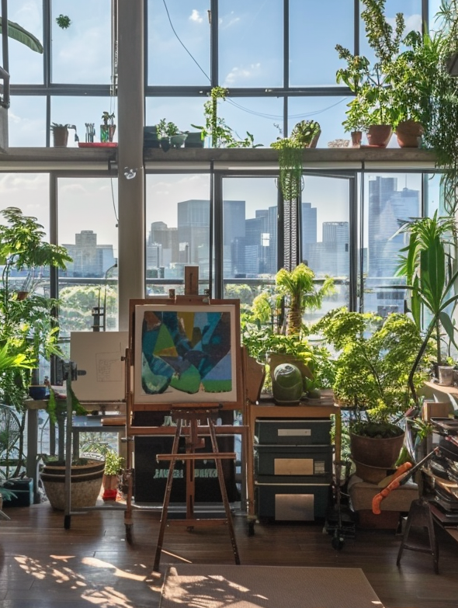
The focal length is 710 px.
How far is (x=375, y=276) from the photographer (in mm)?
6452

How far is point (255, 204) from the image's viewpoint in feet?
20.7

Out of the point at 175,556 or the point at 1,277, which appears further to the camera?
the point at 1,277

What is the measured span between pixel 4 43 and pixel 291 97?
311cm

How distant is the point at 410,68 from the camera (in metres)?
5.26

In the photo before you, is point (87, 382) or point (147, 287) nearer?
point (87, 382)

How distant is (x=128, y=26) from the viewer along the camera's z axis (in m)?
6.03

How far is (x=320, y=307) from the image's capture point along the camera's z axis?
5782 millimetres

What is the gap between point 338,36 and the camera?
20.8 feet

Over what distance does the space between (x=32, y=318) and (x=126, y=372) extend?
3.65 feet

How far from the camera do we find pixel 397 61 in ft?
17.4

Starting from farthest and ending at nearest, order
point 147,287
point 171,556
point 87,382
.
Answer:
point 147,287 → point 87,382 → point 171,556

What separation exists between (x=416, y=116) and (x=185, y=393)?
274 centimetres

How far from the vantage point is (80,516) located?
5.22 metres

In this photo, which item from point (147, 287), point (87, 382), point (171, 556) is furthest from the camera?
point (147, 287)

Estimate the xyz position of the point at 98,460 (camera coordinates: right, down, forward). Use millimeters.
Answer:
(-1022, 1222, 5610)

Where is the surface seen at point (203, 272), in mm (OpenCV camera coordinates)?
(-231, -294, 6422)

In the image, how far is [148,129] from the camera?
600 cm

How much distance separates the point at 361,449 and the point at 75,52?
428 cm

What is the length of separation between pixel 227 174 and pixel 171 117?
2.48ft

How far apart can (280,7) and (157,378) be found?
3738 millimetres

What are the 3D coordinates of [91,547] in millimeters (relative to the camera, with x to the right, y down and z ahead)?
(-896, 1569, 4684)

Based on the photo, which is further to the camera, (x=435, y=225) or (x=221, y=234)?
(x=221, y=234)
